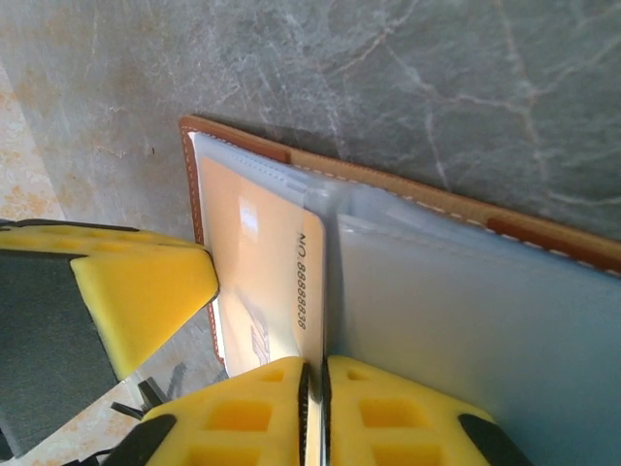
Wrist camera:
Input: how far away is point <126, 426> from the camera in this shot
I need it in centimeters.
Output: 66.0
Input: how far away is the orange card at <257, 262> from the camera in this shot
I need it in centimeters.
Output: 9.8
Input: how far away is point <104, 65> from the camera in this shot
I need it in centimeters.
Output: 16.4
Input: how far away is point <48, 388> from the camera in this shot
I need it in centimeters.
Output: 9.7
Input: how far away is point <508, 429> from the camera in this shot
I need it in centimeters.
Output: 6.1
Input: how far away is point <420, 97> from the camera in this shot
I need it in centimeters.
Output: 5.8
